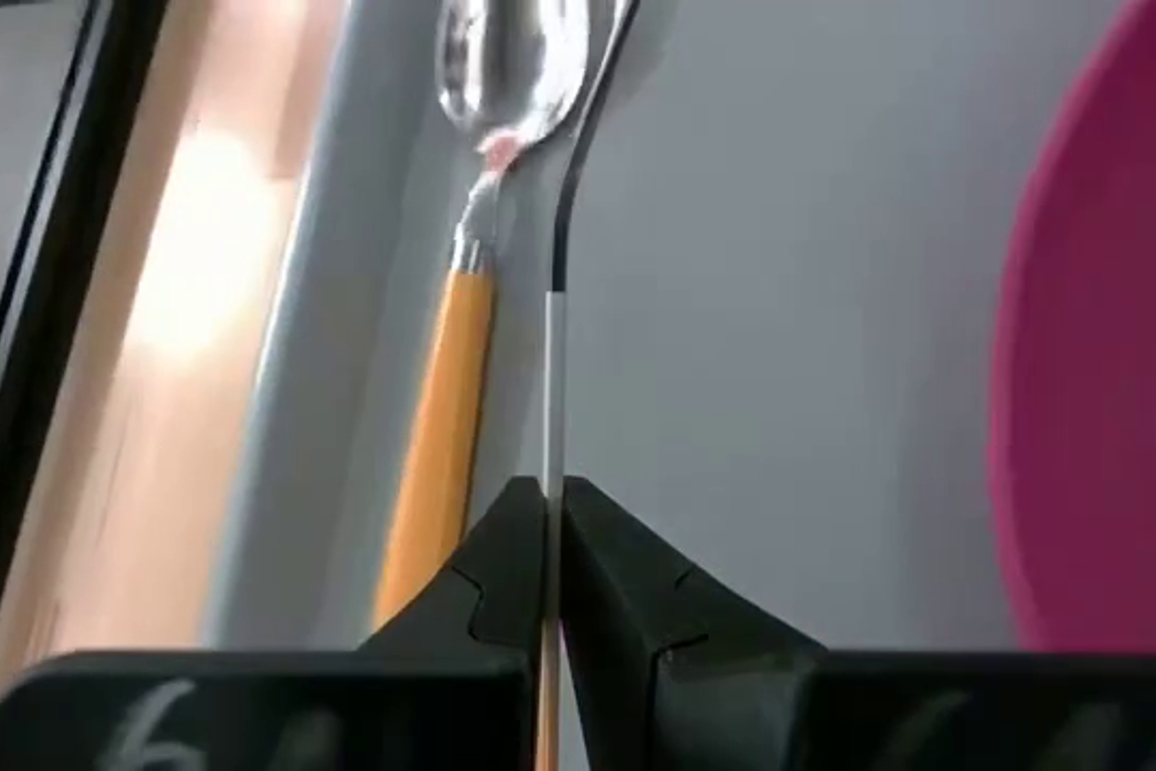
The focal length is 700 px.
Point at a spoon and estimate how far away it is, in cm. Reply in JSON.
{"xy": [512, 46], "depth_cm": 16.2}
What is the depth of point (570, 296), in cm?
15.7
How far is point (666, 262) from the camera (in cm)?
15.1
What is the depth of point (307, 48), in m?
0.208
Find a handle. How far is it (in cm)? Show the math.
Position in the image: (431, 502)
Opposite edges: (410, 445), (471, 458)
Apparent size = sqrt((471 - 410)^2 + (458 - 445)^2) = 62 px
Actual size: about 1.4 cm
Depth = focal length * actual size / apparent size = 700 * 1.4 / 62 = 15.8 cm
